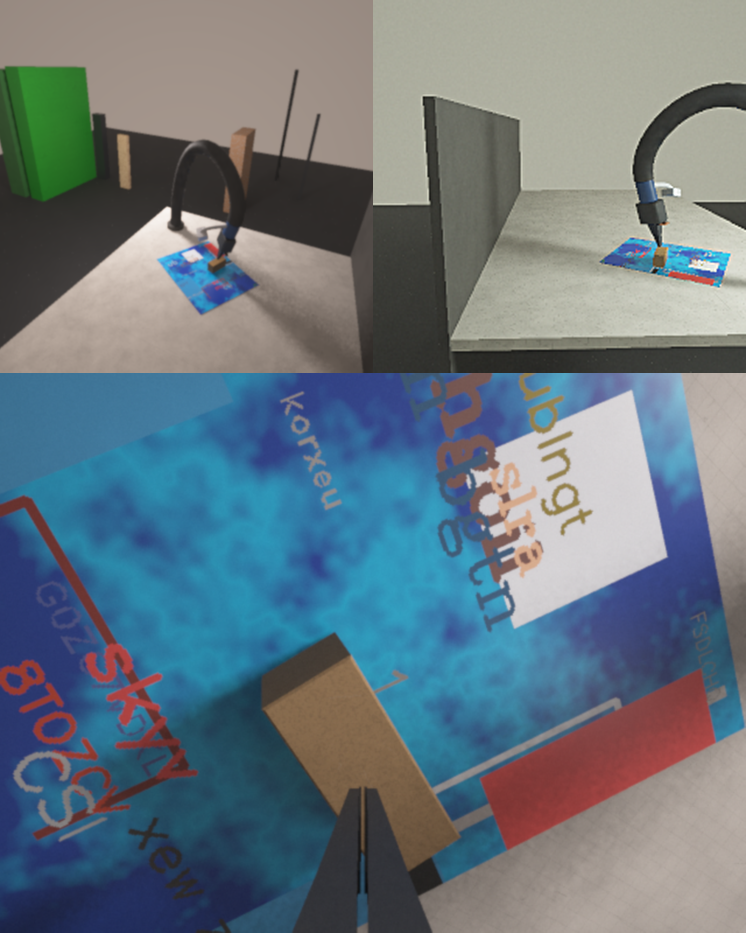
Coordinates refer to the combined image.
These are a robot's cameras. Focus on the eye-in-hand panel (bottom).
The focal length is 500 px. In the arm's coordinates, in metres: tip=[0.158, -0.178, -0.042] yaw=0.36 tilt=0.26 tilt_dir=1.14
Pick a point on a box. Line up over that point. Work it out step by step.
Box: at (353, 745)
Where the gripper would land: (356, 779)
Offset right in the image ~ -0.001 m
Offset up in the image ~ 0.011 m
Image right, in the arm's axes = (cos(yaw), sin(yaw)) = (cos(0.36), sin(0.36)) = (0.936, 0.352)
Image up, in the arm's axes = (-sin(yaw), cos(yaw)) = (-0.352, 0.936)
Move = offset right * image right + offset up * image up = -0.001 * (0.936, 0.352) + 0.011 * (-0.352, 0.936) = (-0.005, 0.010) m
New position = tip + move = (0.158, -0.178) + (-0.005, 0.010) = (0.153, -0.168) m
Distance to move = sqrt((-0.005)**2 + 0.010**2) = 0.011 m
Lined up already (within 0.02 m)? 0.011 < 0.02, so yes
